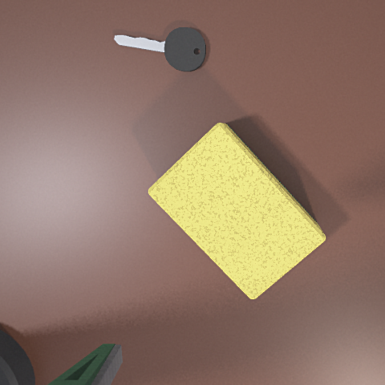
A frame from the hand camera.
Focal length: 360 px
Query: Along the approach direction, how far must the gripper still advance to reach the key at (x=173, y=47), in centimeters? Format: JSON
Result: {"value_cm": 13.6}
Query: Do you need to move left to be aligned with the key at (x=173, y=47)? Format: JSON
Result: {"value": true}
